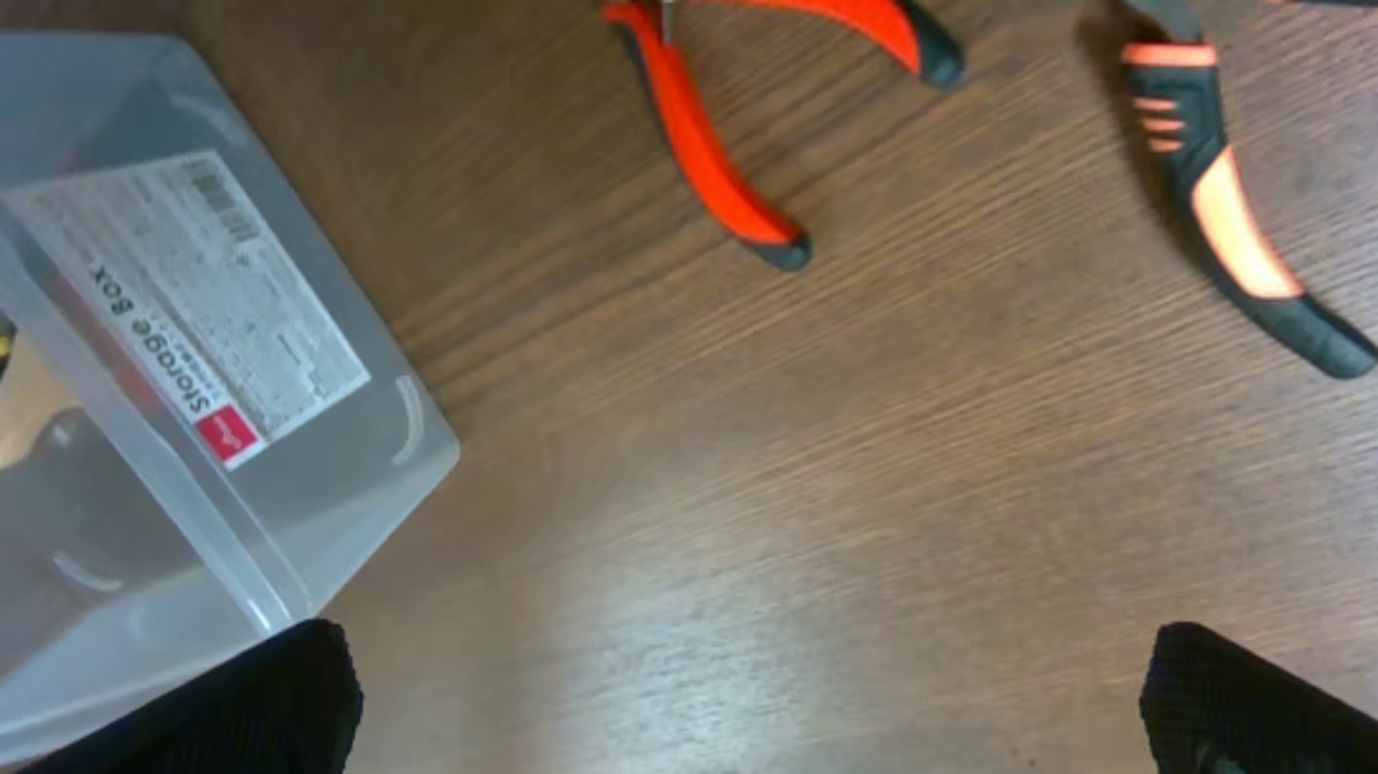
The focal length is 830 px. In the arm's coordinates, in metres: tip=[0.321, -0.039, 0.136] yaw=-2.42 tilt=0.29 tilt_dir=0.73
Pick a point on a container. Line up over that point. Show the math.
Container: pixel (204, 496)
Going straight down, the gripper lands at: (906, 273)
Offset right in the picture ≈ -0.154 m
Offset up in the picture ≈ -0.042 m
Picture right, in the arm's axes = (cos(yaw), sin(yaw)) = (cos(-2.42), sin(-2.42)) = (-0.751, -0.661)
Picture up, in the arm's axes = (-sin(yaw), cos(yaw)) = (0.661, -0.751)
Move = offset right · picture right + offset up · picture up = -0.154 · (-0.751, -0.661) + (-0.042) · (0.661, -0.751) = (0.088, 0.133) m
Goal = tip + move = (0.321, -0.039) + (0.088, 0.133) = (0.409, 0.094) m
Length of the move = √(0.088² + 0.133²) = 0.159 m
Already lined up (within 0.02 m)? 0.159 ≥ 0.02, so no
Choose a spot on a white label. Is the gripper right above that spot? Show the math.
White label: pixel (153, 234)
Going straight down, the gripper lands at: (906, 273)
Offset right in the picture ≈ -0.191 m
Offset up in the picture ≈ 0.011 m
Picture right, in the arm's axes = (cos(yaw), sin(yaw)) = (cos(-2.42), sin(-2.42)) = (-0.751, -0.661)
Picture up, in the arm's axes = (-sin(yaw), cos(yaw)) = (0.661, -0.751)
Move = offset right · picture right + offset up · picture up = -0.191 · (-0.751, -0.661) + 0.011 · (0.661, -0.751) = (0.151, 0.118) m
Goal = tip + move = (0.321, -0.039) + (0.151, 0.118) = (0.472, 0.079) m
Length of the move = √(0.151² + 0.118²) = 0.192 m
Lined up (within 0.02 m)? 0.192 ≥ 0.02, so no
